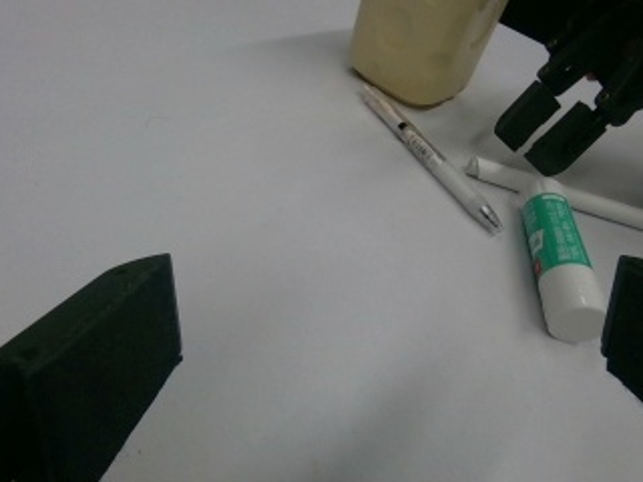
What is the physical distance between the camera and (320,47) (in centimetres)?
36.0

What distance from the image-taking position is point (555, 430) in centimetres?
16.1

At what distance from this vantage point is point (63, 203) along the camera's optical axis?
18.9cm

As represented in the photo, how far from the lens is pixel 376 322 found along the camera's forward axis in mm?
180

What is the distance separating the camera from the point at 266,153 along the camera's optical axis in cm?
24.4

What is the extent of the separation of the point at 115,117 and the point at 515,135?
0.236 m

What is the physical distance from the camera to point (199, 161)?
0.744 feet

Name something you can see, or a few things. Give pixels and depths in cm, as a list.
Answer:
- cup [422,47]: 28.6 cm

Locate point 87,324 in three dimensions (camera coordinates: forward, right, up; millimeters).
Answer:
(64, -33, -12)

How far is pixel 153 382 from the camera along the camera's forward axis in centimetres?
8.0

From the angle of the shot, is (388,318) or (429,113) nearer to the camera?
(388,318)

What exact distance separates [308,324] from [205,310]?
3.9cm

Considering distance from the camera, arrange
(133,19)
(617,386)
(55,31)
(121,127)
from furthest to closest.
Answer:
(133,19), (55,31), (121,127), (617,386)

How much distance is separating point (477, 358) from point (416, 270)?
0.049 meters

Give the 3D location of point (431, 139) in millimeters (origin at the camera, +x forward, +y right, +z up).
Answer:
(294, 75, 70)

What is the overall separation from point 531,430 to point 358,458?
0.070 m

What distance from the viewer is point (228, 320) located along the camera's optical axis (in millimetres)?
167

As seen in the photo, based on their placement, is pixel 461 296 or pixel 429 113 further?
pixel 429 113
